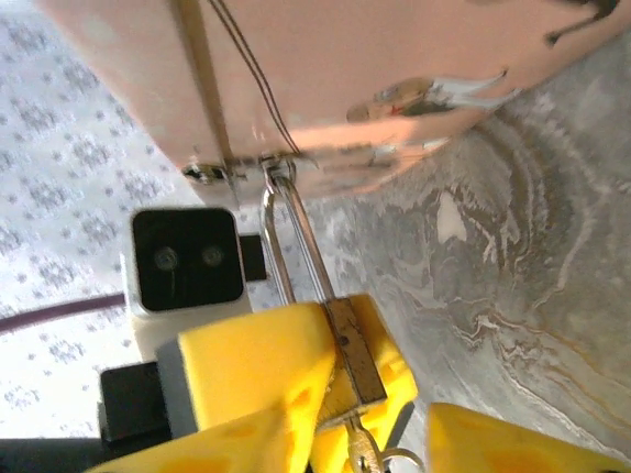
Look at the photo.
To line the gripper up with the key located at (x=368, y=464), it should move 0.1 in right and 1.2 in down.
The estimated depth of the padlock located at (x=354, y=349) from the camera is 3.9 in.
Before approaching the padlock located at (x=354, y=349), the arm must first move 0.0 in left and 0.5 in up.
